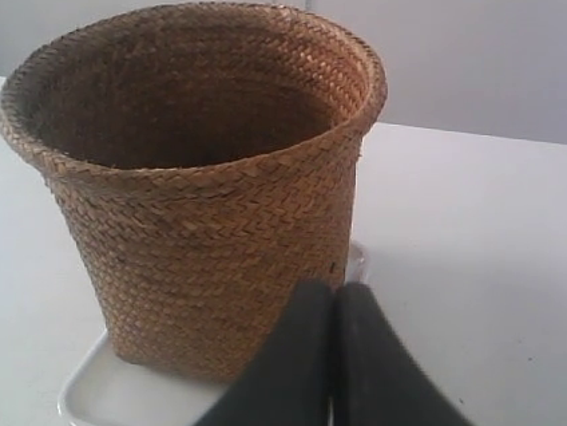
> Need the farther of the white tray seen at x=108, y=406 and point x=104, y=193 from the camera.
white tray seen at x=108, y=406
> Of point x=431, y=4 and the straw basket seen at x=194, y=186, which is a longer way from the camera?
point x=431, y=4
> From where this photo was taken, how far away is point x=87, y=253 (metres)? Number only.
0.481
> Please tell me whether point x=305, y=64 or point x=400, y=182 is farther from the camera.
point x=400, y=182
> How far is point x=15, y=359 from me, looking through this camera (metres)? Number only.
0.578
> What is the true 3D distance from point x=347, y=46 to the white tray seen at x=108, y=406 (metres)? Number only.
0.334
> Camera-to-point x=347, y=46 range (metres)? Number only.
0.508
